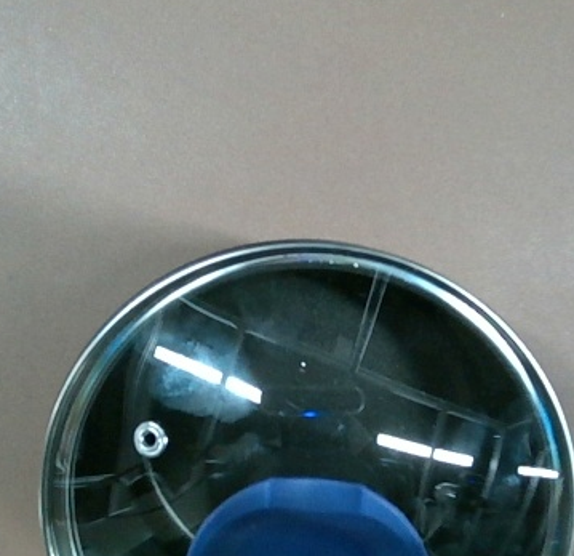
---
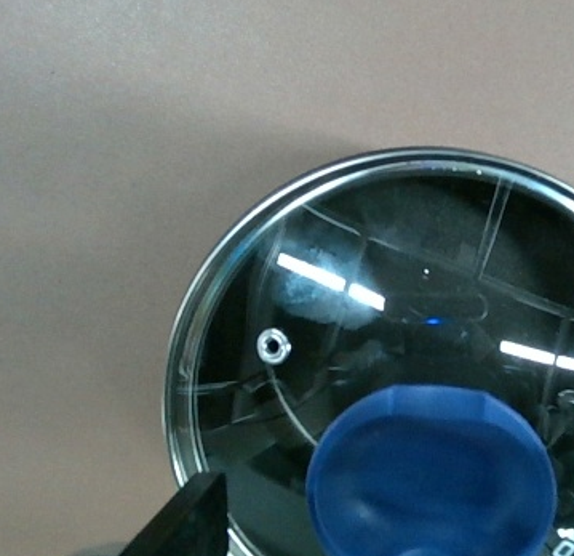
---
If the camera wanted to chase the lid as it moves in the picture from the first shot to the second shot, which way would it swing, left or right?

Right.

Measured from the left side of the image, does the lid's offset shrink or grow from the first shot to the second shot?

Grow.

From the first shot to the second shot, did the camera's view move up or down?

Down.

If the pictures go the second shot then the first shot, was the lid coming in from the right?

Yes.

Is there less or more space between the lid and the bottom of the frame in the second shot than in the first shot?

More.

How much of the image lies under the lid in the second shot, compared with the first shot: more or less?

More.

